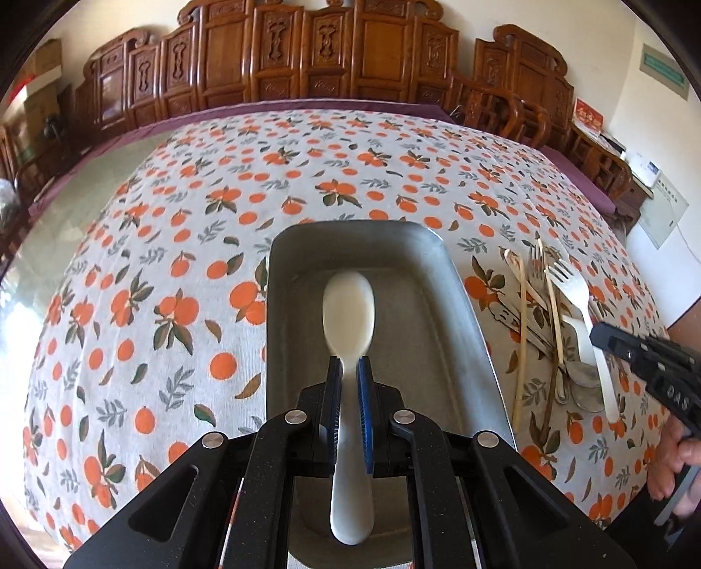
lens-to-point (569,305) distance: 0.24 m
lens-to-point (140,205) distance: 0.28 m
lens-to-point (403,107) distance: 0.90 m
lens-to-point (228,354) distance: 0.18 m
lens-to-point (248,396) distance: 0.17 m
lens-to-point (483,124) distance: 0.74 m
